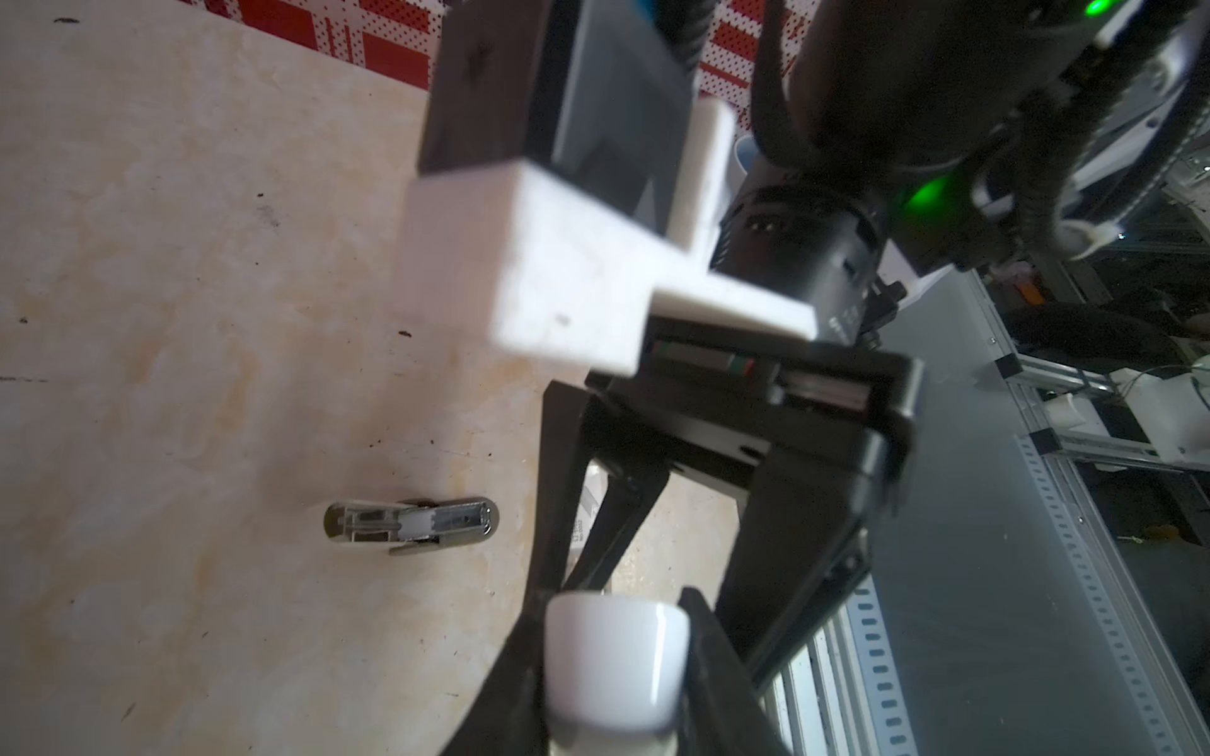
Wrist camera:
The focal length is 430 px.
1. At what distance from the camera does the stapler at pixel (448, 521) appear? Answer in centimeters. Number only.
27.0
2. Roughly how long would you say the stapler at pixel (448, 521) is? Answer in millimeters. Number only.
103
